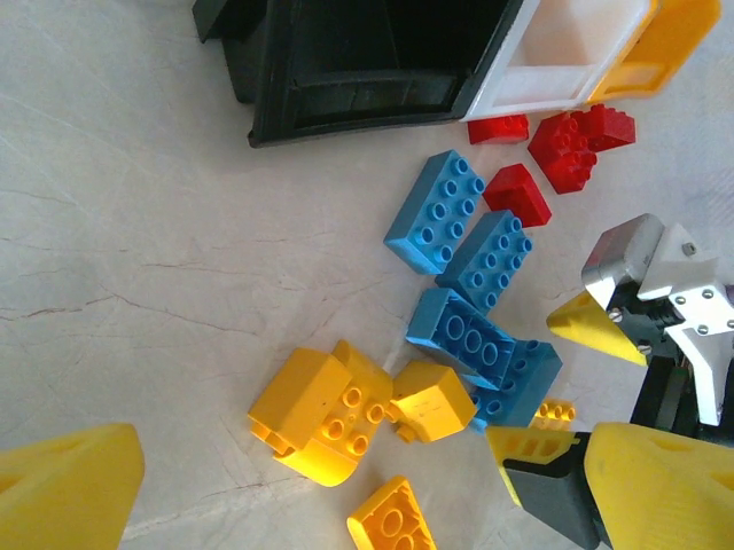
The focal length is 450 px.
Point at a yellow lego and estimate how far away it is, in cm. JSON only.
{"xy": [431, 407], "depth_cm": 22.6}
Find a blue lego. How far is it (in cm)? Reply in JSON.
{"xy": [429, 226], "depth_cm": 23.7}
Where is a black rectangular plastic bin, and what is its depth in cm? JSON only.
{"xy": [381, 57], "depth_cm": 24.4}
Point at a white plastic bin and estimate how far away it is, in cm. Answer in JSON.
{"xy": [562, 46], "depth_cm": 29.6}
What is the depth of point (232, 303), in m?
0.196
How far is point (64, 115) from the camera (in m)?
0.163
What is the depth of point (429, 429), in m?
0.231
